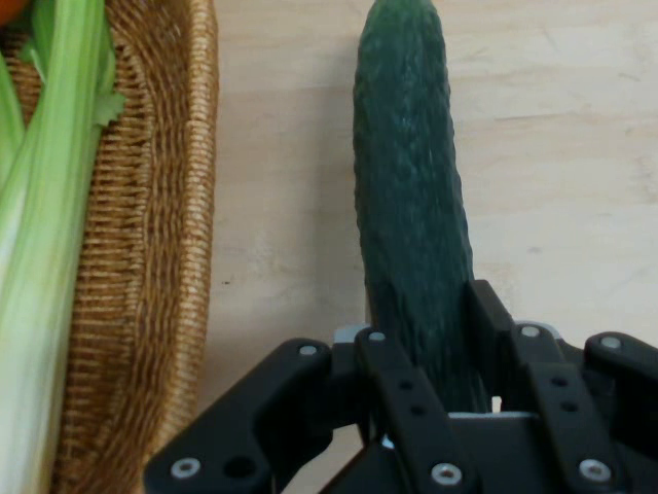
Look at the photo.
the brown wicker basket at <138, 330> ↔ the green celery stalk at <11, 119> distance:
117 millimetres.
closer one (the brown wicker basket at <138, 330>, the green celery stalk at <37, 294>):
The green celery stalk.
